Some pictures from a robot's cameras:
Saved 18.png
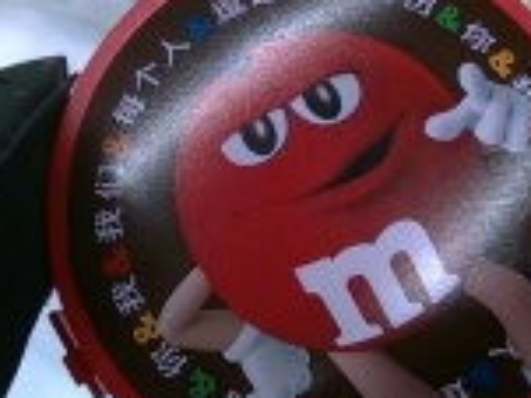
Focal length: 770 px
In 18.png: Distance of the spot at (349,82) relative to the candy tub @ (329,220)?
16mm
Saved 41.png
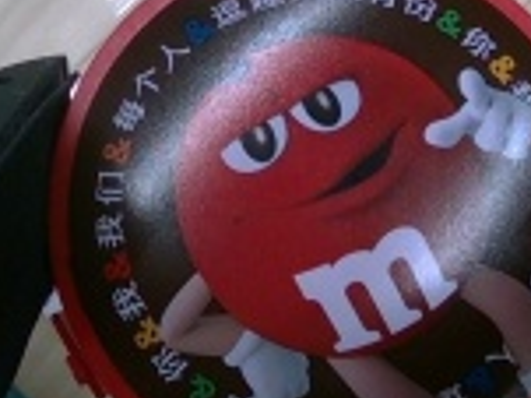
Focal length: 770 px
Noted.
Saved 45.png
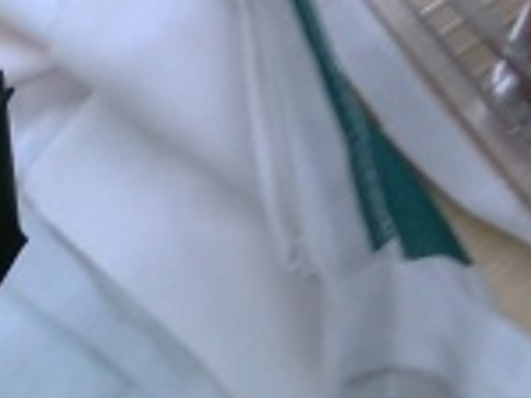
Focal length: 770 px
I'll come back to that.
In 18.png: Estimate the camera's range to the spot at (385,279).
85mm
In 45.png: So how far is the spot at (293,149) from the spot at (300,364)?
72mm
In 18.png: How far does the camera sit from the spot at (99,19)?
260mm
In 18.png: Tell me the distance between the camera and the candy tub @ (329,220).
85mm
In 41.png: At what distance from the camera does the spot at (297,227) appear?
86mm
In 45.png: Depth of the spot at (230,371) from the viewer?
245mm
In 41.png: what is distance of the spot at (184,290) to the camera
86mm
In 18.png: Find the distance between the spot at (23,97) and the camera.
89mm
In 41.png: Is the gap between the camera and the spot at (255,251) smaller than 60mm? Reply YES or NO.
NO
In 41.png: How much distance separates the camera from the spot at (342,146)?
86mm
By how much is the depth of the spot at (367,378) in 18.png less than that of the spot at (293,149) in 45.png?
120mm
